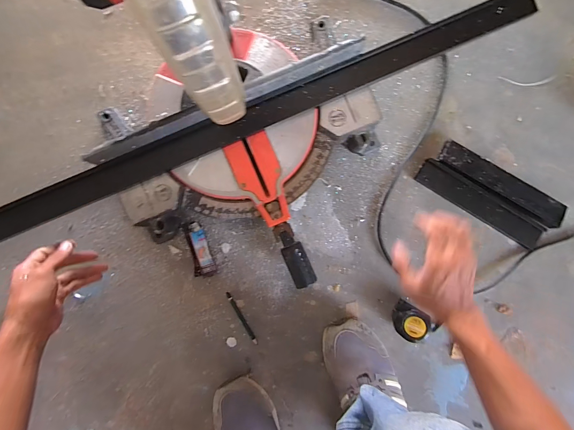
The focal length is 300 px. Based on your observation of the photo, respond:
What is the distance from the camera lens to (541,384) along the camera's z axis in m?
0.560

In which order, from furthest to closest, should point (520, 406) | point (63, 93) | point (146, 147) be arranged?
point (63, 93) → point (146, 147) → point (520, 406)

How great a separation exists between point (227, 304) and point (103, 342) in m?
0.240

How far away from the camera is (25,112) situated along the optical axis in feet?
1.755

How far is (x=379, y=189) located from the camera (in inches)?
21.89

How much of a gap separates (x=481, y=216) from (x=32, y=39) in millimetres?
868

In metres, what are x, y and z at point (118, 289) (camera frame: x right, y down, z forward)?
(-0.308, 0.135, 0.549)

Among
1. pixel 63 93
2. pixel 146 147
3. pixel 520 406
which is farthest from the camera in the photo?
pixel 63 93

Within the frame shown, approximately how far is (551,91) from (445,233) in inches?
15.61

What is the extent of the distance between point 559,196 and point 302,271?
19.72 inches

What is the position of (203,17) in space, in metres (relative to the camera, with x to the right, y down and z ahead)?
(-0.046, -0.110, 0.167)

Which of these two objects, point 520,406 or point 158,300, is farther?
point 158,300

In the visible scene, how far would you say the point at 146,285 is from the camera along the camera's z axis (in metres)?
0.550

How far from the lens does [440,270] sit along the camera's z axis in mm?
403

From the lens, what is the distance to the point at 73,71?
21.17 inches

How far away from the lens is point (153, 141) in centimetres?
45.6

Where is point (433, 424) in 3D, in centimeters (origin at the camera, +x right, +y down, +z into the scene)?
(10.0, 14.3, 20.6)

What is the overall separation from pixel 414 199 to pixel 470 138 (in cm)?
15.7

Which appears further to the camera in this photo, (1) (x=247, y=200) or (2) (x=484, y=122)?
(2) (x=484, y=122)

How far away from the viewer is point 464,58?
558 mm

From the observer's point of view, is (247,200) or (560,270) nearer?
(247,200)

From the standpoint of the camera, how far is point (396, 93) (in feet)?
1.833

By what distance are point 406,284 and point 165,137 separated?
0.418 meters
